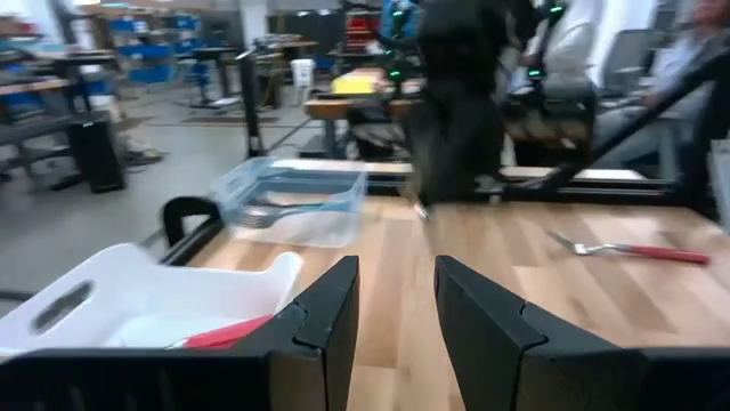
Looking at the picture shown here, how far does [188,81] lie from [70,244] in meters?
4.227

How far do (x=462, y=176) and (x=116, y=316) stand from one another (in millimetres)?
349

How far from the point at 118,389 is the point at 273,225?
0.490 metres

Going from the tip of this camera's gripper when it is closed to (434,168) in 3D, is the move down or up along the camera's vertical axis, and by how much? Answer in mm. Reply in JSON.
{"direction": "up", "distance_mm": 45}

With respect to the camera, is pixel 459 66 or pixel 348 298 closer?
pixel 348 298

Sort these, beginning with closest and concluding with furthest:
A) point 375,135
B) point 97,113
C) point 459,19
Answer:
point 459,19 → point 375,135 → point 97,113

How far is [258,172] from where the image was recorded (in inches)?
25.94

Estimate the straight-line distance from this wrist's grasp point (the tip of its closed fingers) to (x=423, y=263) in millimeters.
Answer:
366

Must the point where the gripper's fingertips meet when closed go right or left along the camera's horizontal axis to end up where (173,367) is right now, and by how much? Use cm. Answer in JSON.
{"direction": "left", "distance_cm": 2.8}

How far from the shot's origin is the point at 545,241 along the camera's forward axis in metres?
0.508

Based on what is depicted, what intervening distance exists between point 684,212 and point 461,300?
0.689 meters

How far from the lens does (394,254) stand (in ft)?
1.592

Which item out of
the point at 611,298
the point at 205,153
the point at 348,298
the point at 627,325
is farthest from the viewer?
the point at 205,153

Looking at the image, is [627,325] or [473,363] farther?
[627,325]

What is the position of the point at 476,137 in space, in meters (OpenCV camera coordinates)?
(0.074, -0.049, 0.252)

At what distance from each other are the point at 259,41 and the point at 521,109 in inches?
235.29

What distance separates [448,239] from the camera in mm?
520

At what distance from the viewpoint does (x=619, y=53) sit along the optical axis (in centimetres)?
360.1

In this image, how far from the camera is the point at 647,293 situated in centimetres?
40.2

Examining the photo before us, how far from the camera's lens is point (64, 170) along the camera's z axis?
3.360 m

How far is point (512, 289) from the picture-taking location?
413mm

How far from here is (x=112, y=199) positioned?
2914 millimetres

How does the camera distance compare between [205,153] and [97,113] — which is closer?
[97,113]

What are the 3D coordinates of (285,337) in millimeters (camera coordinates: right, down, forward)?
(-13, 21, 60)

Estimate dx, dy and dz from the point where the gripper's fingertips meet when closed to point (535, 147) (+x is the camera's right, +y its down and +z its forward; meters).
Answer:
(0.114, -0.064, 0.162)

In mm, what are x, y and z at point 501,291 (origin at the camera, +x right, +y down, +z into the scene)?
(29, 18, 80)

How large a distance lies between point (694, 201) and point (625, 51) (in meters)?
3.921
